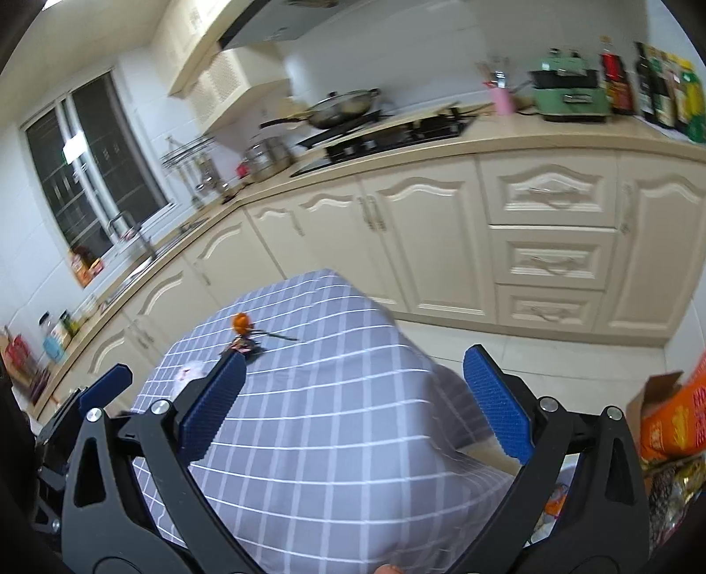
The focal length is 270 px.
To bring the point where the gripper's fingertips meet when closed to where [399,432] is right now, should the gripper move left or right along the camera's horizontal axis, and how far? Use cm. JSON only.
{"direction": "right", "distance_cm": 3.9}

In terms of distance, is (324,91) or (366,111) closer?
(366,111)

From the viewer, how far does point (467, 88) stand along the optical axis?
92.0cm

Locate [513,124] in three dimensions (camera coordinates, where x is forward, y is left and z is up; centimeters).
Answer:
(63.4, -48.2, 45.4)

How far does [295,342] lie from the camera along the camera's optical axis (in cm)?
37.2

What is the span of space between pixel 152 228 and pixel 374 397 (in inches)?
75.31

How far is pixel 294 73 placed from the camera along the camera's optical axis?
128.0 centimetres

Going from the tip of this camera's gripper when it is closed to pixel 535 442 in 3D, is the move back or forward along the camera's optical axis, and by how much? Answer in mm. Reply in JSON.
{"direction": "back", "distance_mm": 73}

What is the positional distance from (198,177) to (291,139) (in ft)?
2.458

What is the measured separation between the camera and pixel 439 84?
0.970 metres

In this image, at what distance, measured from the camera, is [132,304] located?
3.130 ft

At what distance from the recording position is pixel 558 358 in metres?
0.796

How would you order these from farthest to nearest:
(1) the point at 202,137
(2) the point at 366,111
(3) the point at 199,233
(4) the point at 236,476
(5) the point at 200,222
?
(1) the point at 202,137, (5) the point at 200,222, (3) the point at 199,233, (2) the point at 366,111, (4) the point at 236,476

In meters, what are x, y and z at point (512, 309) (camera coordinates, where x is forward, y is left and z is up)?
(0.881, -0.584, -0.132)

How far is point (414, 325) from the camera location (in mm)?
1260

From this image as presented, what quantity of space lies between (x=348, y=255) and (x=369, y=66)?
958 millimetres

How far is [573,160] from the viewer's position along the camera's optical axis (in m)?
0.465

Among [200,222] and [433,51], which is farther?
[200,222]

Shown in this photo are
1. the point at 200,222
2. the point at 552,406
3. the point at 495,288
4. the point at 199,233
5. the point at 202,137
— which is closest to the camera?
the point at 552,406

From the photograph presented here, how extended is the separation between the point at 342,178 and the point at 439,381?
0.804 metres

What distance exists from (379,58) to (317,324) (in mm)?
1284

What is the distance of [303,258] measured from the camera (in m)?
1.400

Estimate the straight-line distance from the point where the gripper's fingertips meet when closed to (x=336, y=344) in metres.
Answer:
0.217

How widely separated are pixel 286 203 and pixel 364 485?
3.824 feet

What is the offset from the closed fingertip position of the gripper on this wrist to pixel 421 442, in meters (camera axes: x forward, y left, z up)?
(0.070, -0.057, -0.111)

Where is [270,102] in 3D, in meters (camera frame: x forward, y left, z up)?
(1.516, 0.568, 1.154)

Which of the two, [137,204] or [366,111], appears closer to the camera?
[366,111]
